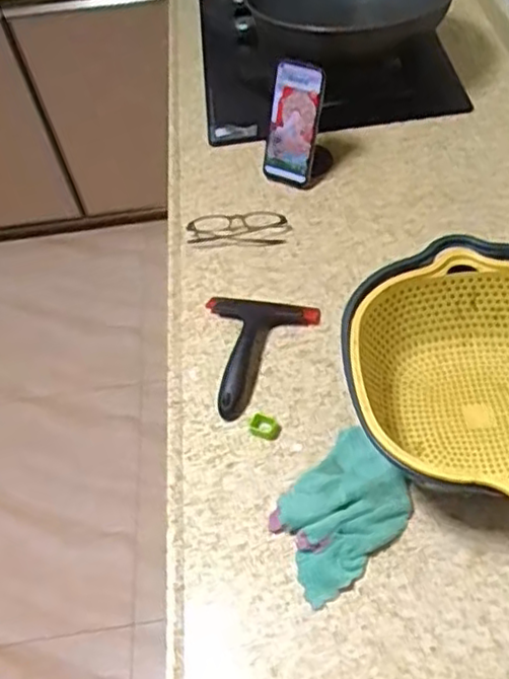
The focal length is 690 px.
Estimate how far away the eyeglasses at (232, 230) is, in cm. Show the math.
Edge pixels: (185, 229), (291, 228)
Actual span ≈ 14.2 cm
Span in pixels = sqrt((291 - 185)^2 + (229 - 228)^2) = 106 px
Distance from the camera = focal length * actual span / span in pixels = 690 * 14.2 / 106 = 92.4 cm
